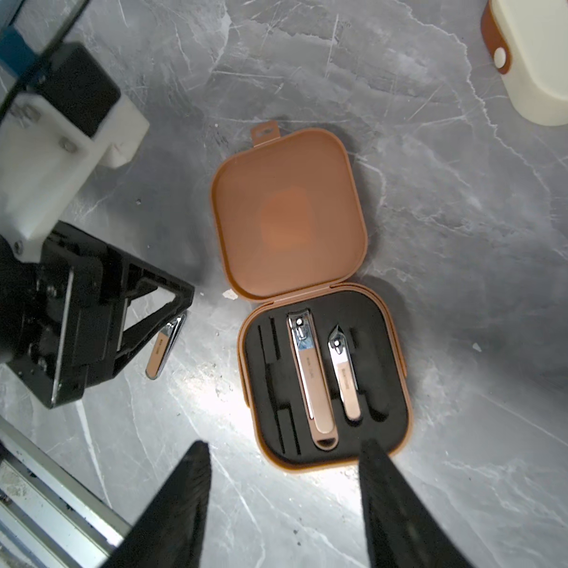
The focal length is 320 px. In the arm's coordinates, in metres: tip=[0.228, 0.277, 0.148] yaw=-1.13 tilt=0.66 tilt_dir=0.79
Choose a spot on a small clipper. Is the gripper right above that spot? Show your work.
Small clipper: pixel (306, 353)
Going straight down, the gripper lands at: (318, 389)
Offset right in the image ≈ -0.007 m
Offset up in the image ≈ 0.022 m
Image right, in the arm's axes = (cos(yaw), sin(yaw)) = (cos(-1.13), sin(-1.13)) = (0.427, -0.904)
Image up, in the arm's axes = (-sin(yaw), cos(yaw)) = (0.904, 0.427)
Move = offset right × image right + offset up × image up = -0.007 × (0.427, -0.904) + 0.022 × (0.904, 0.427) = (0.017, 0.016) m
Goal = tip + move = (0.228, 0.277) + (0.017, 0.016) = (0.245, 0.293) m
Length of the move = √(0.017² + 0.016²) = 0.023 m
Lined up (within 0.02 m)? 0.023 ≥ 0.02, so no
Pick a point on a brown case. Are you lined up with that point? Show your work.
Brown case: pixel (284, 196)
Going straight down, the gripper lands at: (318, 389)
Offset right in the image ≈ -0.023 m
Offset up in the image ≈ 0.128 m
Image right, in the arm's axes = (cos(yaw), sin(yaw)) = (cos(-1.13), sin(-1.13)) = (0.427, -0.904)
Image up, in the arm's axes = (-sin(yaw), cos(yaw)) = (0.904, 0.427)
Move = offset right × image right + offset up × image up = -0.023 × (0.427, -0.904) + 0.128 × (0.904, 0.427) = (0.106, 0.075) m
Goal = tip + move = (0.228, 0.277) + (0.106, 0.075) = (0.334, 0.352) m
Length of the move = √(0.106² + 0.075²) = 0.130 m
Lined up (within 0.02 m)? 0.130 ≥ 0.02, so no
